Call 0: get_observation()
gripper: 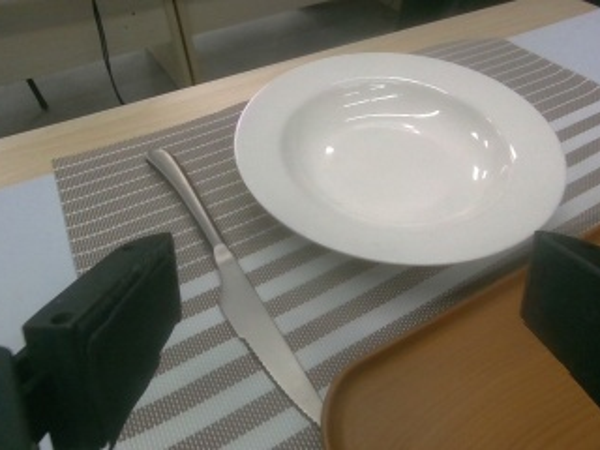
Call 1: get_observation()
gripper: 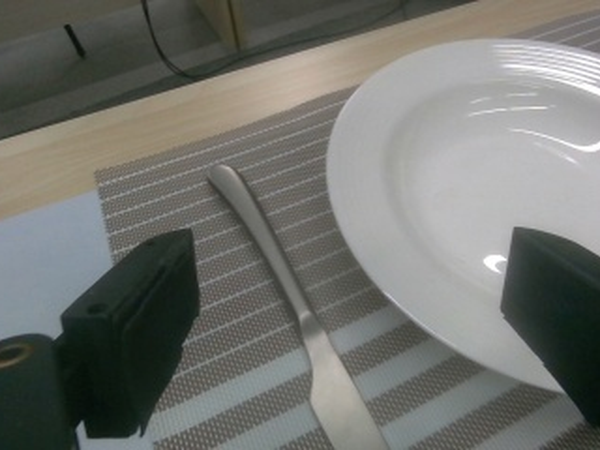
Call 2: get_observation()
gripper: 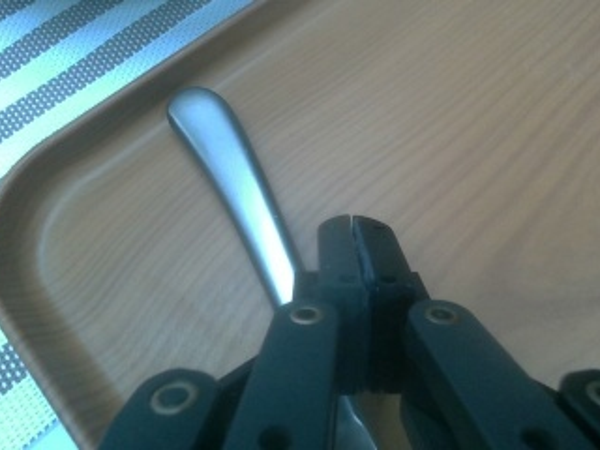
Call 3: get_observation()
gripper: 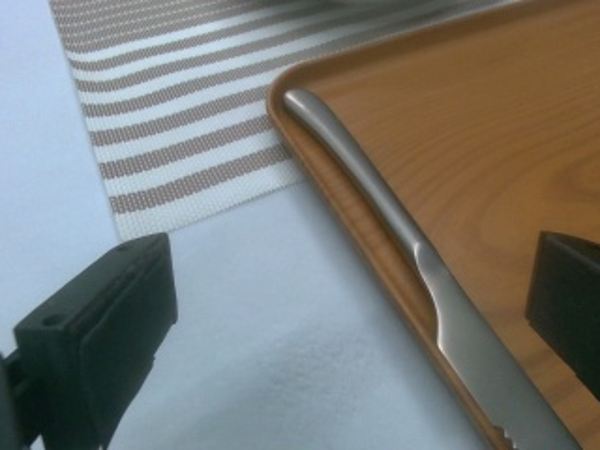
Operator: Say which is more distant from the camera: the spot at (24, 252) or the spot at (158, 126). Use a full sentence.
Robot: In this photo, of the spot at (24, 252) and the spot at (158, 126), the more distant one is the spot at (158, 126).
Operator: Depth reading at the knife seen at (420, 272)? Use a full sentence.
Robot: The range from the camera to the knife seen at (420, 272) is 142 millimeters.
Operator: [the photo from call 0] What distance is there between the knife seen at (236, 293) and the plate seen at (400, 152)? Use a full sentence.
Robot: distance from the knife seen at (236, 293) to the plate seen at (400, 152) is roughly 157 millimeters
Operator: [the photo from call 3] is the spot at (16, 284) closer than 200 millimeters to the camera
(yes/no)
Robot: yes
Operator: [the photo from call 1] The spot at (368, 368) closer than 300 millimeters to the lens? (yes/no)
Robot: yes
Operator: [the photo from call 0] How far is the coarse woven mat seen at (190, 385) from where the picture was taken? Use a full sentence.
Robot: Looking through the camera, the coarse woven mat seen at (190, 385) is about 195 millimeters away.
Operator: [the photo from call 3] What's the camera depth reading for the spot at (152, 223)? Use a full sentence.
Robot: The spot at (152, 223) is at a depth of 166 millimeters.
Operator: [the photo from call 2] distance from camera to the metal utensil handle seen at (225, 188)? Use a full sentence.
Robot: The metal utensil handle seen at (225, 188) appears at a camera distance of 103 millimeters.
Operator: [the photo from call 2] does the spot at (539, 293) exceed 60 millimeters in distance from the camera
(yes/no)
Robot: yes
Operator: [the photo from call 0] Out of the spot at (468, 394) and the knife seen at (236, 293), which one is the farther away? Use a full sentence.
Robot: Of the spot at (468, 394) and the knife seen at (236, 293), the one with the larger depth is the knife seen at (236, 293).
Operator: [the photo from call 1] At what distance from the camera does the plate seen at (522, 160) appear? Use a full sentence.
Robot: The estimated depth of the plate seen at (522, 160) from the camera is 232 millimeters.
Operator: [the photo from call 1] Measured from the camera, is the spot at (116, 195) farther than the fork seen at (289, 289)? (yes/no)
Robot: yes
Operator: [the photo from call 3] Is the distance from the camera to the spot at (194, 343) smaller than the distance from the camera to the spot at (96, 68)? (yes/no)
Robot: yes
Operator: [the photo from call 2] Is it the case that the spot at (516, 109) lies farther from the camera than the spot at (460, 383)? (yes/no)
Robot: yes
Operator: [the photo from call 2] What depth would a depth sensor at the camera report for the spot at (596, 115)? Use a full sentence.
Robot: Judging by eye, the spot at (596, 115) is 129 millimeters from the camera.
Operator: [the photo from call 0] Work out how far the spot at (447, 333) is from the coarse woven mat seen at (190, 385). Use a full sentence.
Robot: The vector from the spot at (447, 333) to the coarse woven mat seen at (190, 385) has a length of 130 millimeters.
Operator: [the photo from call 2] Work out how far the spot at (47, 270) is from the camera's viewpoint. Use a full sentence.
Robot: The photo places the spot at (47, 270) at a depth of 113 millimeters.
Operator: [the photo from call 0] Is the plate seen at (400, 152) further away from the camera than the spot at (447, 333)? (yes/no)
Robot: yes
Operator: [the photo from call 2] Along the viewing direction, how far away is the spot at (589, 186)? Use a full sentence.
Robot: The z-distance from the camera to the spot at (589, 186) is 120 millimeters.
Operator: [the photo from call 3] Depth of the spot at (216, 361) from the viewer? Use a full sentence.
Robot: From the lens, the spot at (216, 361) is about 134 millimeters away.
